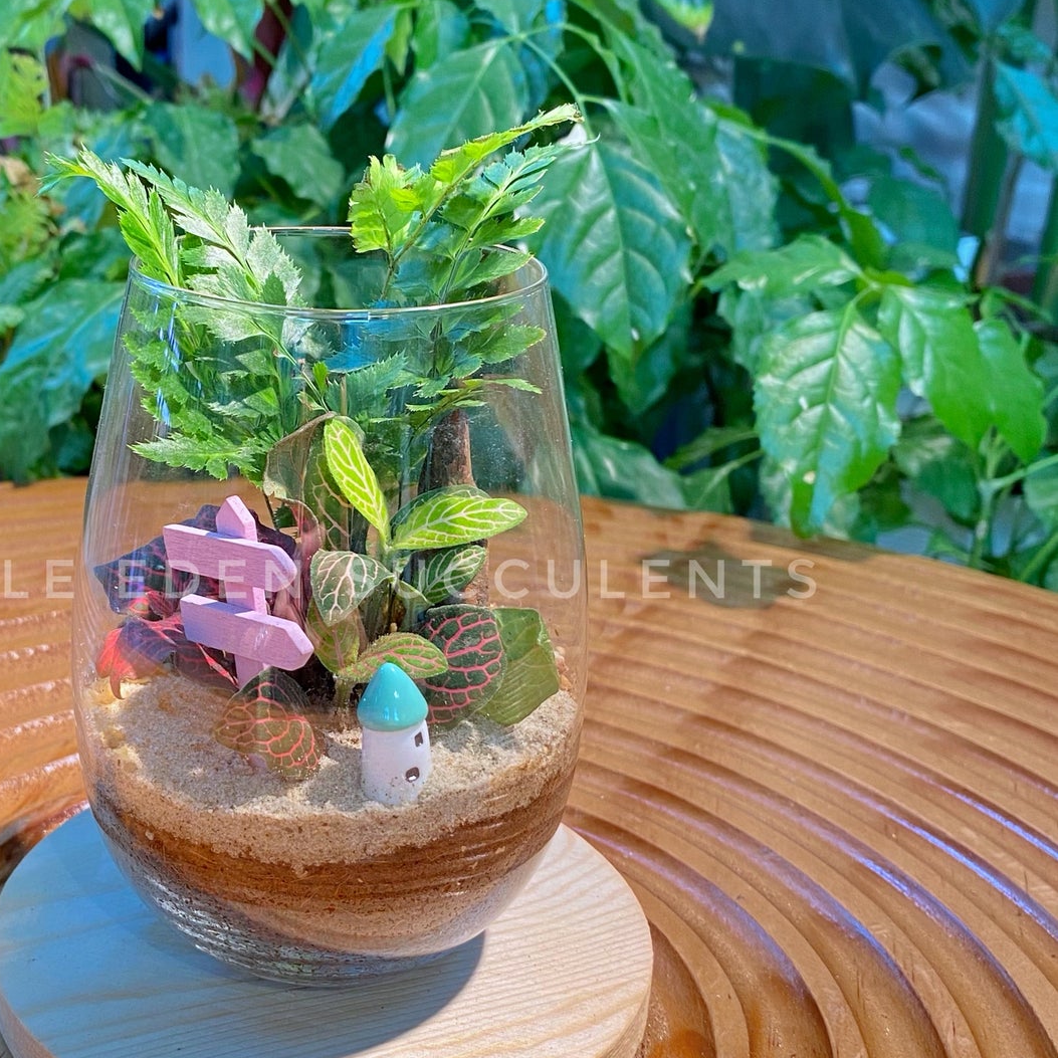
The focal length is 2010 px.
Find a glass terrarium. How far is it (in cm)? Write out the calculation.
Position in the image: (330, 611)
Edge pixels: (318, 977), (347, 233)
Size in the image = √((347 − 318)² + (977 − 233)²) = 745 px
Real size ≈ 14.1 cm
Distance = focal length × real size / size in the image = 2010 × 14.1 / 745 = 38.0 cm
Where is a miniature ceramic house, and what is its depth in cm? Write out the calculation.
Position in the image: (393, 736)
Edge pixels: (392, 664), (395, 804)
Size in the image = √((395 − 392)² + (804 − 664)²) = 140 px
Real size ≈ 2.5 cm
Distance = focal length × real size / size in the image = 2010 × 2.5 / 140 = 35.9 cm
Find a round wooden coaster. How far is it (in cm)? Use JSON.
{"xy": [314, 1046], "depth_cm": 38.6}
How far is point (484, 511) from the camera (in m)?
0.375
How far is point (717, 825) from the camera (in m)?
0.473
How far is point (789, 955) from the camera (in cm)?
42.4
